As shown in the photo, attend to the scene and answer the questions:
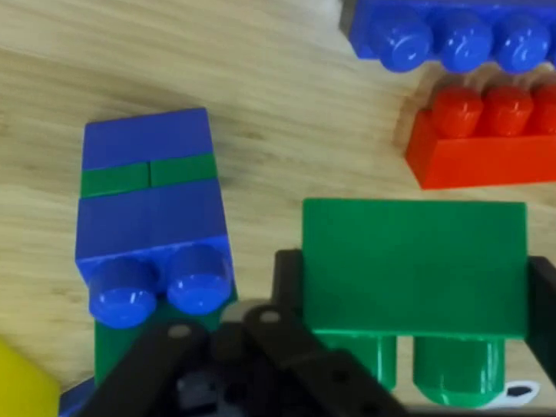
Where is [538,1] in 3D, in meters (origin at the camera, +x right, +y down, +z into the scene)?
(0.134, -0.107, 0.283)

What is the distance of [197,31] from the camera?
0.277 m

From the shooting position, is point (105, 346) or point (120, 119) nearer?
point (105, 346)

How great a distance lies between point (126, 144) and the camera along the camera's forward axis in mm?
285

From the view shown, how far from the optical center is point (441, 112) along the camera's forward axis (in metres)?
0.312

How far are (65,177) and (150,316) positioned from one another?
4.91 inches

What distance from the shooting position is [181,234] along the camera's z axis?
0.238 metres

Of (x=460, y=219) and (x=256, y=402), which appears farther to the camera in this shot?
(x=460, y=219)

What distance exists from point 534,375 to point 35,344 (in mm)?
550

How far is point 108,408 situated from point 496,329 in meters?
0.100

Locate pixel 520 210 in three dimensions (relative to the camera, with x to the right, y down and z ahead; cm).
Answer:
(6.7, 0.1, 15.2)

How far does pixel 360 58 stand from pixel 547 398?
2.085ft

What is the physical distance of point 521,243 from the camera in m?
0.150

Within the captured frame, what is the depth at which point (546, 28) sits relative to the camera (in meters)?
0.275

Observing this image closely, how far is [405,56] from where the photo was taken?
25.9cm

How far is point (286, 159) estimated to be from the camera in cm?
34.4

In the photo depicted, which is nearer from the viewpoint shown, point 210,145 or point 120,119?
point 210,145
